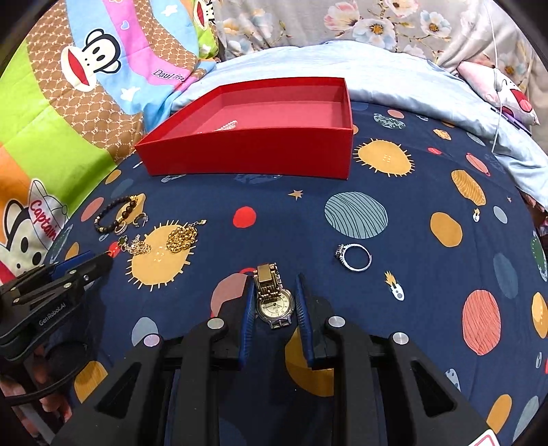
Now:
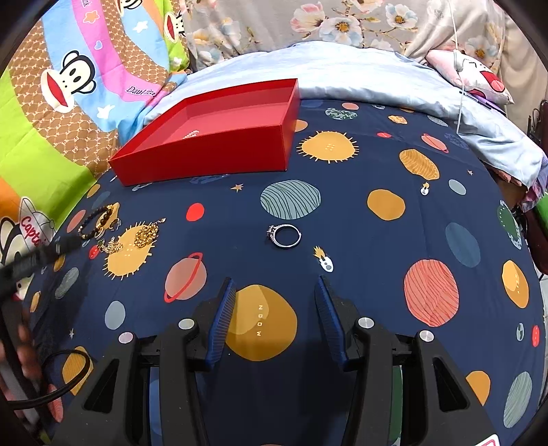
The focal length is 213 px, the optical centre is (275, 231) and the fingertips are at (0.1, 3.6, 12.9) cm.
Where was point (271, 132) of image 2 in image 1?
[336, 136]
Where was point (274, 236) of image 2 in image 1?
[343, 257]
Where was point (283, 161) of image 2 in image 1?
[346, 169]
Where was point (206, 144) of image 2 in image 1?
[252, 139]
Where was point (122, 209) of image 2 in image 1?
[148, 202]
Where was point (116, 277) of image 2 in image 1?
[143, 286]
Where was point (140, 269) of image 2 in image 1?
[176, 280]
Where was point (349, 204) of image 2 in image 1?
[414, 226]
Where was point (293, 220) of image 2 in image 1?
[362, 240]
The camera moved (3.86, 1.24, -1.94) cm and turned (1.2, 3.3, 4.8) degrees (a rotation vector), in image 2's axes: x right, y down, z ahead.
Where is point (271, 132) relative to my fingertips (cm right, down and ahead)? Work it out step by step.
In image 1: (336, 136)
Lens distortion: too large to triangulate
Depth by eye ≈ 16.9 cm
Right of the camera ≈ -0.4 cm
Down from the camera ≈ -8.4 cm
Offset = (right, down, depth) - fingertips = (-0.4, -8.4, 16.9) - (0.1, 3.6, 12.9) = (-0.5, -12.0, 4.0) cm
Would the fingertips close on that exact spot? no
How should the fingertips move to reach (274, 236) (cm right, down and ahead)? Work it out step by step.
In image 1: (343, 257)
Lens distortion: small
Corrected for the turn = (343, 257) rotated by (-1.2, -3.3, -4.8) degrees = (332, 256)
Disparity in x = 332 - 274 = 58 px
Pixels from centre = 332 - 275 = 57 px
Depth = (focal length · move right - pixels from centre · move ahead) / disparity = (213 · 3.86 - 57 · (-1.94)) / 58 = (822.18 - (-110.58)) / 58 = 932.76 / 58 = 16.1 cm
Right of the camera = (x - centre x) · depth / focal length = (274 - 275) · 16.1 / 213 = -0.1 cm
Down from the camera = (y - centre y) · depth / focal length = (236 - 231) · 16.1 / 213 = 0.4 cm
Offset = (right, down, depth) - fingertips = (-0.1, 0.4, 16.1) - (0.1, 3.6, 12.9) = (-0.2, -3.2, 3.2) cm
Would the fingertips close on that exact spot? no
